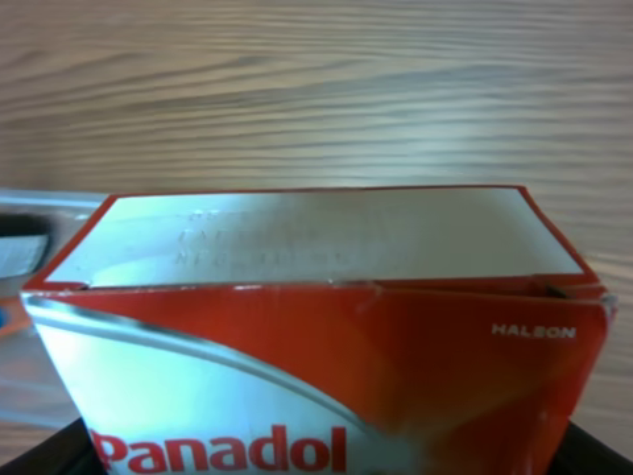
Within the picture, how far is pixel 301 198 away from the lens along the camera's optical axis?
0.241 ft

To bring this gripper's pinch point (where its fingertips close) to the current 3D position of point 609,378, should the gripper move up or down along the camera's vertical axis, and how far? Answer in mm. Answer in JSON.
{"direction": "down", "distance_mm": 60}

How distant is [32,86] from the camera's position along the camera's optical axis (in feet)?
1.139

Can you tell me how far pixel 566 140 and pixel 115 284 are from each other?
0.997 feet

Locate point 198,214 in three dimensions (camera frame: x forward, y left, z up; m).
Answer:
(0.071, 0.019, 0.004)

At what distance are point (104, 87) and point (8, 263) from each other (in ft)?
0.497

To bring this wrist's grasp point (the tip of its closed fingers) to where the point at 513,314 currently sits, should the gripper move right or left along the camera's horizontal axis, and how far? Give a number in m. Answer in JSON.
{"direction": "right", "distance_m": 0.023}

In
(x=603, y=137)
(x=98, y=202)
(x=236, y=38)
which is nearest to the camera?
(x=603, y=137)

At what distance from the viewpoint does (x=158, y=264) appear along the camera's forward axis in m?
0.058

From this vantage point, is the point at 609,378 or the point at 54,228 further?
the point at 54,228

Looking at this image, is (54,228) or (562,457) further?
(54,228)

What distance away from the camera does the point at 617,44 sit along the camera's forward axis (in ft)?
0.888

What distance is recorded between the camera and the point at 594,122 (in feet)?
0.906

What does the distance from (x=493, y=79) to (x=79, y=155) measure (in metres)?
0.318

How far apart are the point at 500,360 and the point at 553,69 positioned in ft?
0.951

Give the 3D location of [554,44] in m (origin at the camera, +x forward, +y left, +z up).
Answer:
(0.277, -0.157, 0.127)

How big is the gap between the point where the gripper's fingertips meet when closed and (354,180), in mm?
226

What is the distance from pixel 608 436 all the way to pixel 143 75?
1.390 ft

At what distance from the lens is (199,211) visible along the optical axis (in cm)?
7.2

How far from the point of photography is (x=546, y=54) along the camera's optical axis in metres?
0.279

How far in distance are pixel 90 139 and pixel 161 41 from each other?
3.78 inches

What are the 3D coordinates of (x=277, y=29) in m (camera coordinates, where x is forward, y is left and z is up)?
(0.309, 0.028, 0.151)

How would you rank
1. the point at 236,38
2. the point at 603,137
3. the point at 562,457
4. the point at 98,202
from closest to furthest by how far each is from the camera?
1. the point at 562,457
2. the point at 603,137
3. the point at 236,38
4. the point at 98,202

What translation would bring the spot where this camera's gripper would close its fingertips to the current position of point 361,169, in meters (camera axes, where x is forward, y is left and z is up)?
(0.210, -0.032, 0.083)

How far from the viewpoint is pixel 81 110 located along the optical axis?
34.1cm

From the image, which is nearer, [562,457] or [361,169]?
[562,457]

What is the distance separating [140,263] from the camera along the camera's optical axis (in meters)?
0.059
